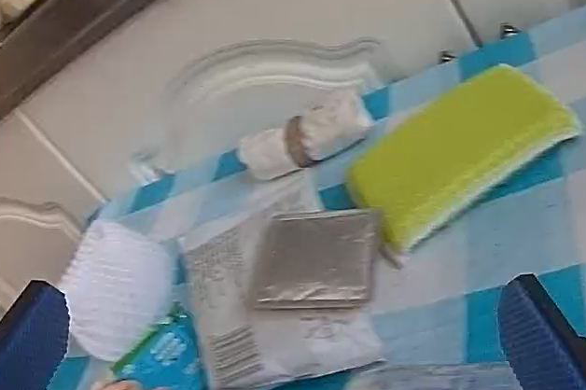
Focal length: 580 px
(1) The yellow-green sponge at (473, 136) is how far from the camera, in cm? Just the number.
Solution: 30.5
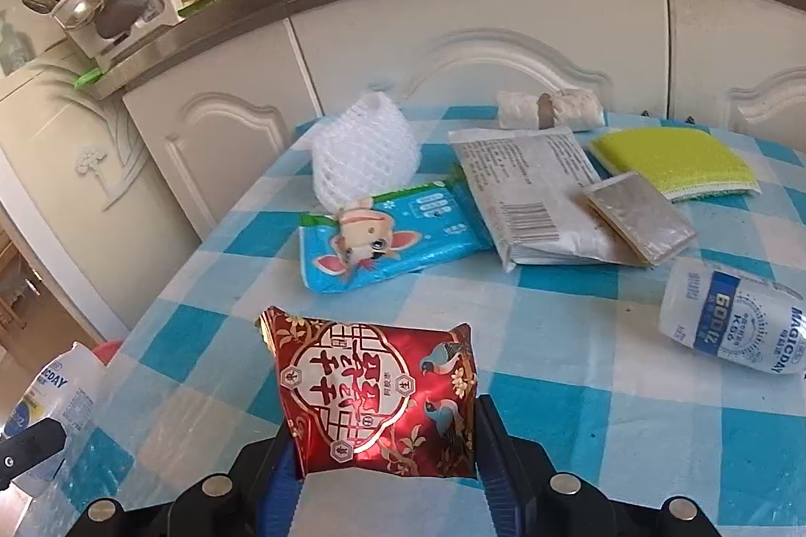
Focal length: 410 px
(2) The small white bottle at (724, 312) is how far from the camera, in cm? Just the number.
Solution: 13.3
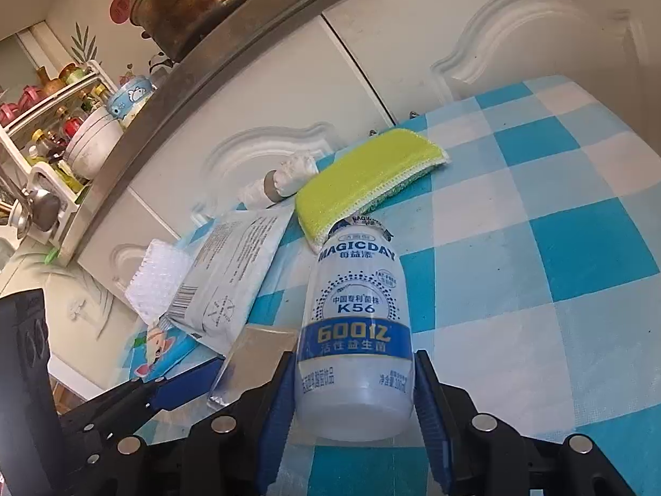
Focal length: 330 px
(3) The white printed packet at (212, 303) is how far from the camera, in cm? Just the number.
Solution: 24.0
